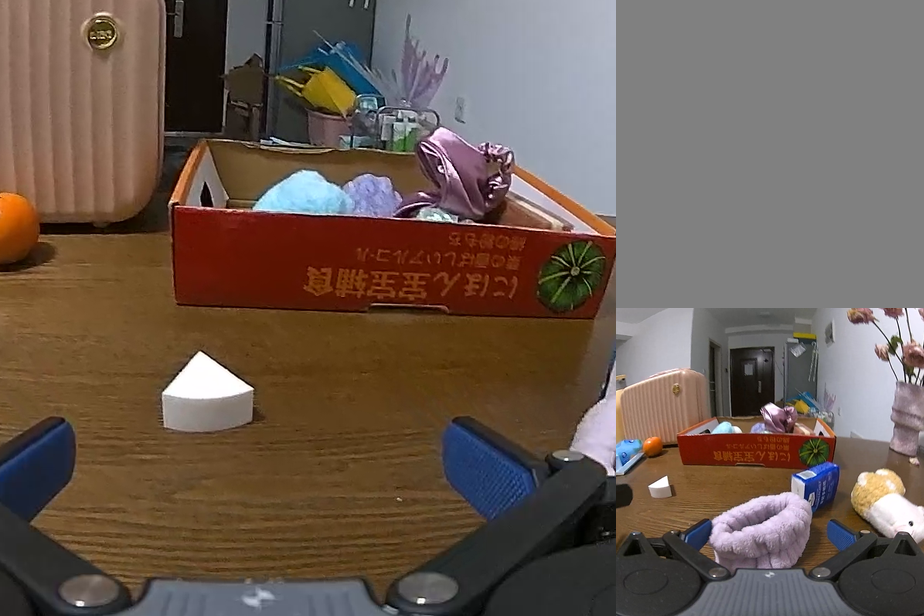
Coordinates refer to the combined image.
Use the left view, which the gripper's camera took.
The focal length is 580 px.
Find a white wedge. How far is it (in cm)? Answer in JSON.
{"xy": [208, 393], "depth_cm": 27.2}
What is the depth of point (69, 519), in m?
0.22
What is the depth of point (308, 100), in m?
2.70
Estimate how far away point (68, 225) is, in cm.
52.6
